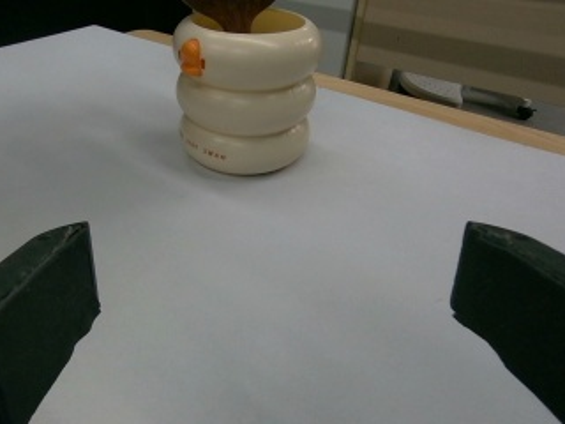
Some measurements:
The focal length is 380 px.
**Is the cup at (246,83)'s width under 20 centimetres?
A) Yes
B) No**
A

